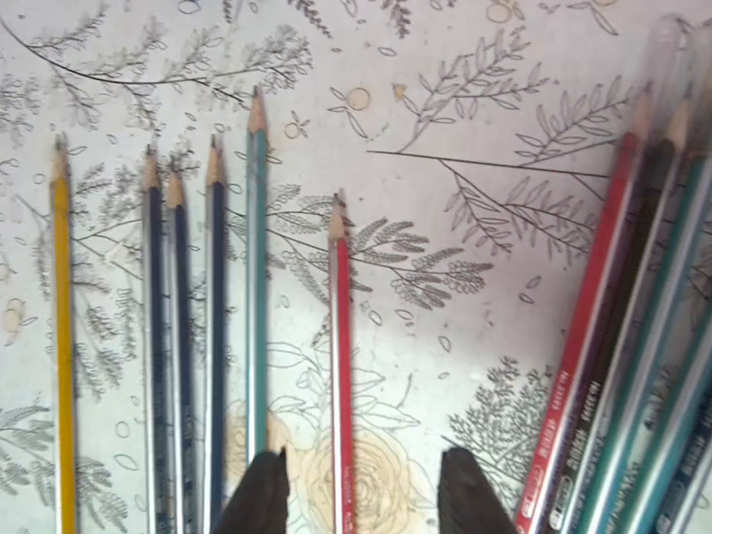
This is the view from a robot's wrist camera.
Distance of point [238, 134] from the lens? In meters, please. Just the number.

0.196

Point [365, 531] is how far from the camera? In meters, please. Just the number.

0.186

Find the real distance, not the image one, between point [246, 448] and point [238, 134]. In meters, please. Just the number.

0.107

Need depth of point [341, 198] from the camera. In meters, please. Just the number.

0.185

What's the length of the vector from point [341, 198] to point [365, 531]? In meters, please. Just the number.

0.106

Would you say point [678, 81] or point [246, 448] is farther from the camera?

point [246, 448]

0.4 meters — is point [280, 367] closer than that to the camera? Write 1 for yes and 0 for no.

1

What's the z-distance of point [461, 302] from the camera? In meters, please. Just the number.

0.176

